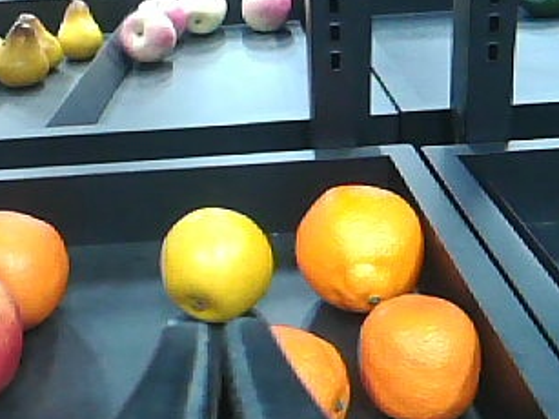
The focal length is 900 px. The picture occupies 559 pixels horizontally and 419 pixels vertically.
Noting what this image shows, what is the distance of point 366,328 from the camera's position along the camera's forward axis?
0.560 m

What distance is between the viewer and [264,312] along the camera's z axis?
687 millimetres

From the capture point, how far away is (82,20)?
1.348 m

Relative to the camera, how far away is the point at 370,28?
2.620 ft

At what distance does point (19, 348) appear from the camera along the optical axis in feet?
1.943

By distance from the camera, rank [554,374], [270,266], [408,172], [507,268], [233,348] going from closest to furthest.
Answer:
[233,348] < [554,374] < [507,268] < [270,266] < [408,172]

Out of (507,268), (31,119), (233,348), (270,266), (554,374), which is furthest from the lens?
(31,119)

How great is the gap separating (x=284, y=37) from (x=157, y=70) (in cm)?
23.3

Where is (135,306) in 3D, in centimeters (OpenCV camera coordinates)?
(-11.3, 7.7, 70.4)

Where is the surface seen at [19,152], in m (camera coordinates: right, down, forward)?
(-0.255, -0.056, 0.867)

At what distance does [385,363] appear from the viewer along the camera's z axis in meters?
0.541

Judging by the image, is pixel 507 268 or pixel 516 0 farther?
pixel 516 0

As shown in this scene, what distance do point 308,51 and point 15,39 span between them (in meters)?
0.581

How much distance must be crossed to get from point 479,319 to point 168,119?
616mm

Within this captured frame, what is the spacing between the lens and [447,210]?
0.687 meters

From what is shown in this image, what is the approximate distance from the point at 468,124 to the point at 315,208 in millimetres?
201

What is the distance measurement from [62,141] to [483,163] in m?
0.393

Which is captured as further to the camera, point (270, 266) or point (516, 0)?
point (516, 0)

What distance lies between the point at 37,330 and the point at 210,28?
2.811ft

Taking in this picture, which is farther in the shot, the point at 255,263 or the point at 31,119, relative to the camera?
the point at 31,119

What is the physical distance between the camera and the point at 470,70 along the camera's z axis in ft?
2.588

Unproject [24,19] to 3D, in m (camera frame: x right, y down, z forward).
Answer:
(-0.360, -0.268, 1.243)

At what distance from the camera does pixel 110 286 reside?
2.414 ft
